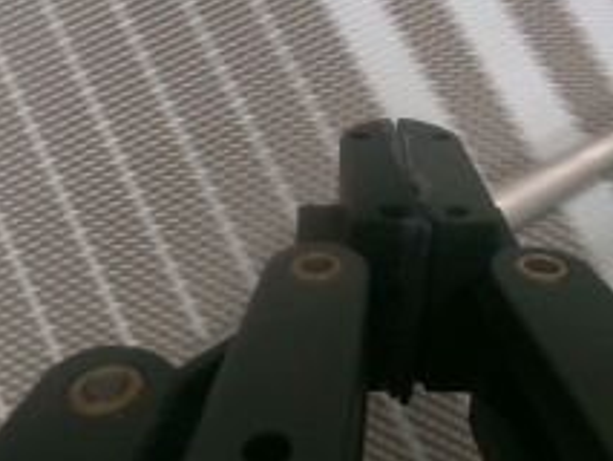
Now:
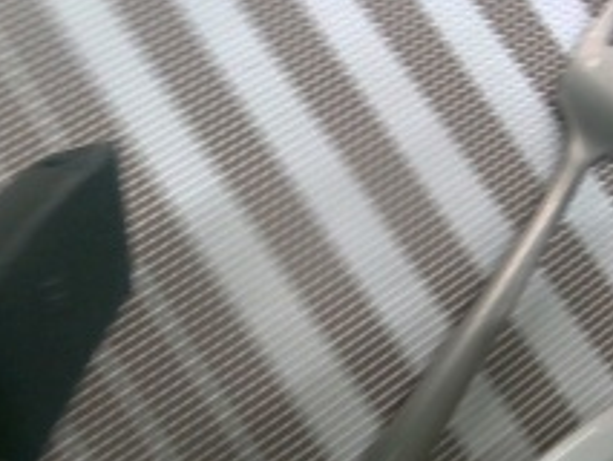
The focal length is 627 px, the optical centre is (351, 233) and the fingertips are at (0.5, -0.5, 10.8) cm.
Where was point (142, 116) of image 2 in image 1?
[355, 12]
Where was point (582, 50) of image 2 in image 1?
out of view
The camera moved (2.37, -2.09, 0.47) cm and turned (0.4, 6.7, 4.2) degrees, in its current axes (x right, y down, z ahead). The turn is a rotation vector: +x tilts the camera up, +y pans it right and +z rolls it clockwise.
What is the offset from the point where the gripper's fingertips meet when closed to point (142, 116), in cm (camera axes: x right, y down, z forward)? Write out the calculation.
In image 1: (355, 12)
Lens distortion: small
With the camera's turn undone = (355, 12) rotated by (-0.4, -6.7, -4.2) degrees = (265, 18)
Disparity in x = 265 - 142 = 123 px
Pixels from centre = 265 - 351 = -86 px
Depth = (focal length × move right - pixels from centre × move ahead) / disparity = (627 × 2.37 - (-86) × 0.47) / 123 = (1485.99 - (-40.42)) / 123 = 1526.41 / 123 = 12.4 cm
Right of the camera = (x - centre x) × depth / focal length = (142 - 351) × 12.4 / 627 = -4.1 cm
Down from the camera = (y - centre y) × depth / focal length = (116 - 233) × 12.4 / 627 = -2.3 cm
Offset = (right, down, depth) - fingertips = (-4.1, -2.3, 12.4) - (0.5, -0.5, 10.8) = (-4.6, -1.8, 1.6) cm
Would the fingertips close on that exact spot? no
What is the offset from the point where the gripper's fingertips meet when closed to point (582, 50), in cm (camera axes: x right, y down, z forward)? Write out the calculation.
In image 1: out of view, so can't triangulate
Depth ≈ 13.8 cm
Right of the camera = (x - centre x) × depth / focal length = (582 - 351) × 13.8 / 627 = 5.1 cm
Down from the camera = (y - centre y) × depth / focal length = (50 - 233) × 13.8 / 627 = -4.0 cm
Offset = (right, down, depth) - fingertips = (5.1, -4.0, 13.8) - (0.5, -0.5, 10.8) = (4.6, -3.5, 3.0) cm
Would the fingertips close on that exact spot? no
